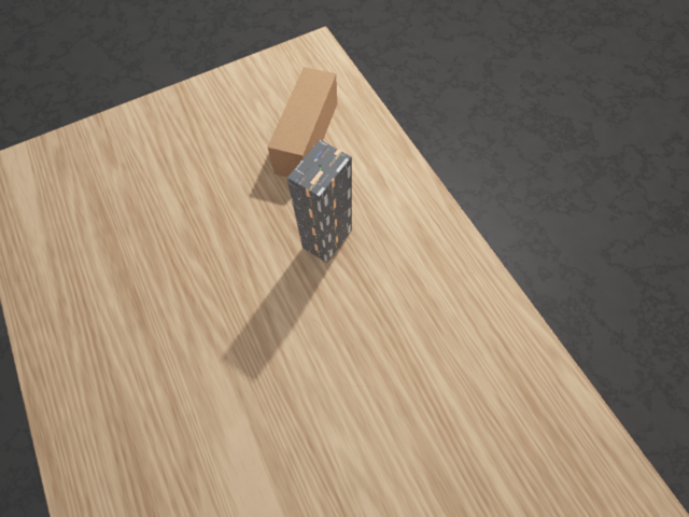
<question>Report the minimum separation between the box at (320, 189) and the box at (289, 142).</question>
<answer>3.0 inches</answer>
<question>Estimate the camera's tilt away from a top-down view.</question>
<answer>25 degrees</answer>
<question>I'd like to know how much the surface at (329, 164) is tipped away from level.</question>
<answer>0 degrees</answer>
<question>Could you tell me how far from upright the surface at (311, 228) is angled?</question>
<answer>0 degrees</answer>
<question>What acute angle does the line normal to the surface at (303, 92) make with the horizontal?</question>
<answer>90 degrees</answer>
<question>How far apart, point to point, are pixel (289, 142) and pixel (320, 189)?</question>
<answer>8.5 inches</answer>
